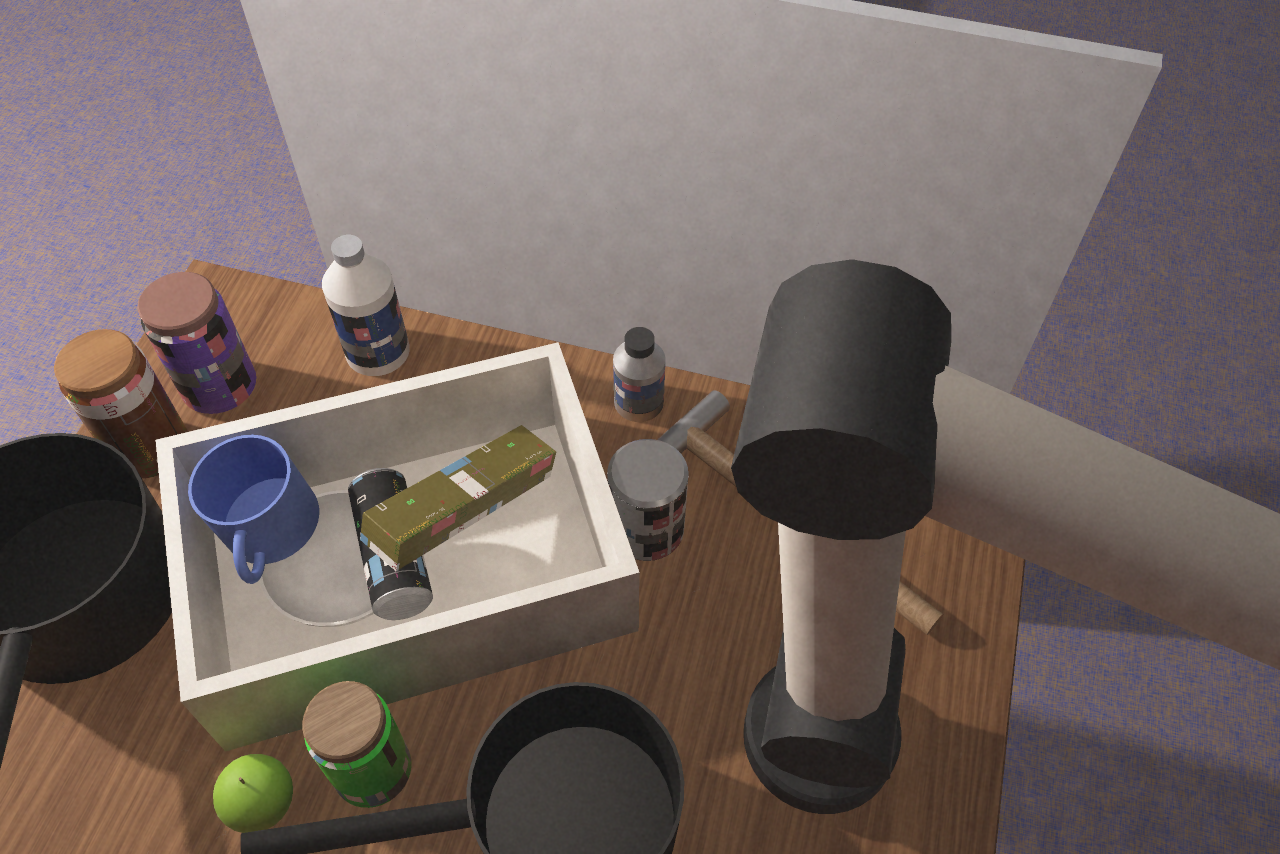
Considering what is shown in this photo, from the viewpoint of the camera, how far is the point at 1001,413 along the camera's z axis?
1.915ft

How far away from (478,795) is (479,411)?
0.378 m

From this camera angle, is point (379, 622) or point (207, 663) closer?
point (207, 663)

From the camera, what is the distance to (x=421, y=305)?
1709 mm

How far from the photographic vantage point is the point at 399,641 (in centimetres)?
93.7

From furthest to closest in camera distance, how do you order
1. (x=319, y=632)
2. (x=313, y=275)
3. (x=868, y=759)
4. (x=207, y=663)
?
(x=313, y=275), (x=319, y=632), (x=207, y=663), (x=868, y=759)

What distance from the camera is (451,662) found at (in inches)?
39.35

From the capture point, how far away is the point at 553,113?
52.32 inches

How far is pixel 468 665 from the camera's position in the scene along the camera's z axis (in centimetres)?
101.5

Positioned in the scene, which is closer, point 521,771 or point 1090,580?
point 1090,580

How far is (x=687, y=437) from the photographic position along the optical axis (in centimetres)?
116.5

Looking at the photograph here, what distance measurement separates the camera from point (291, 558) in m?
1.088

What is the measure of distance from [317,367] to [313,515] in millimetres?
239

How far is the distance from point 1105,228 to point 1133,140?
1.053 feet

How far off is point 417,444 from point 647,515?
26.5 cm

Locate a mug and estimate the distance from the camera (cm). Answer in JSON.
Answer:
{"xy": [247, 490], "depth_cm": 109.0}

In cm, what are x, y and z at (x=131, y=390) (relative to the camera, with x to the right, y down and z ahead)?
(-47.0, -3.4, 105.8)

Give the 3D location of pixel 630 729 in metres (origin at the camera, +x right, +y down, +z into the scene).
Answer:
(-0.008, 0.260, 0.985)

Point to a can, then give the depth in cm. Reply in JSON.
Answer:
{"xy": [650, 496], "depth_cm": 102.4}
